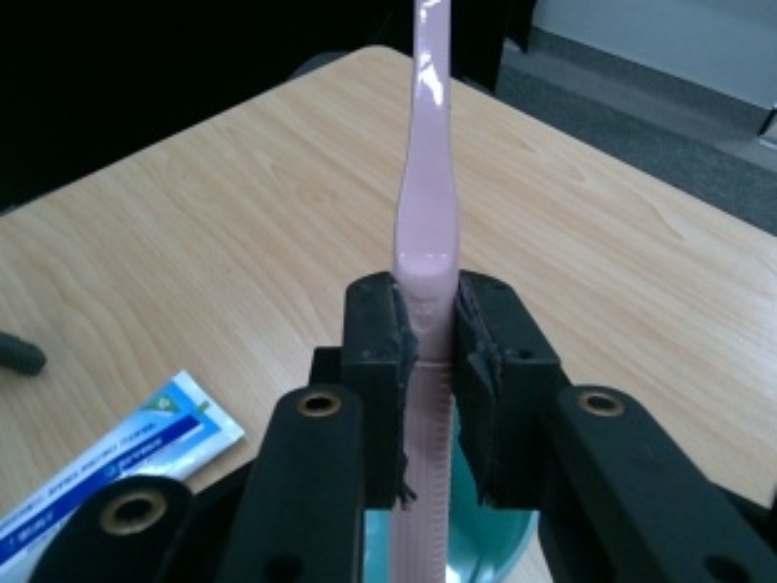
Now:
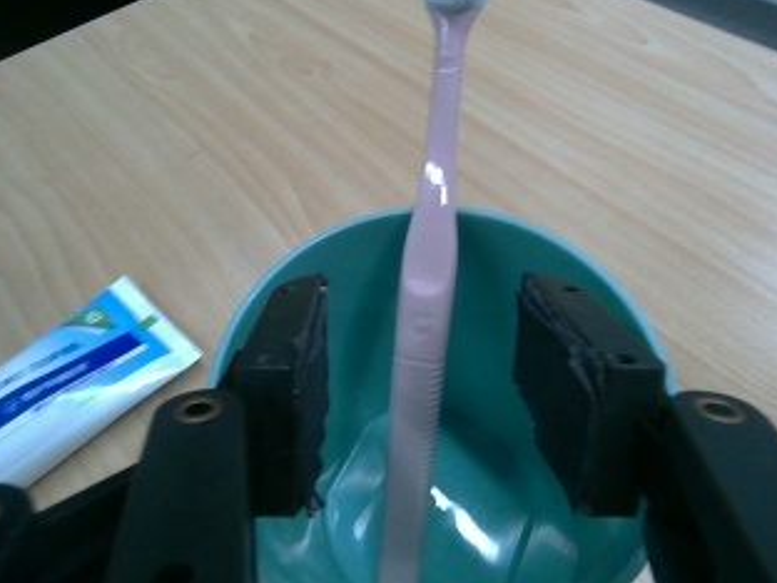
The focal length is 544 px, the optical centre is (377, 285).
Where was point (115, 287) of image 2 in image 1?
[177, 379]
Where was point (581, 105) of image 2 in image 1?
[530, 233]
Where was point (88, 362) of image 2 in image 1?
[162, 438]
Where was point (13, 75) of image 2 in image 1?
[83, 197]
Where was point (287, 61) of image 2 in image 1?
[303, 189]
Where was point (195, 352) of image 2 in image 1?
[239, 430]
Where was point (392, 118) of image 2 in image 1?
[385, 241]
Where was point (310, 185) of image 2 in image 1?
[322, 296]
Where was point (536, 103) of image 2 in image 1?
[496, 230]
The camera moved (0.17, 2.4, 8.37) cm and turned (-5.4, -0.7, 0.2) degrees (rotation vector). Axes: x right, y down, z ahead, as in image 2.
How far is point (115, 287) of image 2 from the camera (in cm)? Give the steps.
Match in image 1: (177, 379)
Lens distortion: small
Corrected for the turn = (177, 379) rotated by (5.4, 0.7, -0.2) degrees = (187, 327)
Disparity in x = 187 - 115 = 72 px
Pixels from centre = 187 - 377 = -190 px
Depth = (focal length · move right - pixels from centre · move ahead) / disparity = (544 · 0.17 - (-190) · 8.37) / 72 = (92.48 - (-1590.3)) / 72 = 1682.78 / 72 = 23.4 cm
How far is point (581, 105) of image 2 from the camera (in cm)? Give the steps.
Match in image 1: (530, 233)
Lens distortion: small
Corrected for the turn = (530, 233) rotated by (5.4, 0.7, -0.2) degrees = (539, 180)
Disparity in y = 180 - 105 = 75 px
Pixels from centre = 180 - 285 = -105 px
Depth = (focal length · move down - pixels from centre · move ahead) / disparity = (544 · 2.4 - (-105) · 8.37) / 75 = (1305.6 - (-878.85)) / 75 = 2184.45 / 75 = 29.1 cm
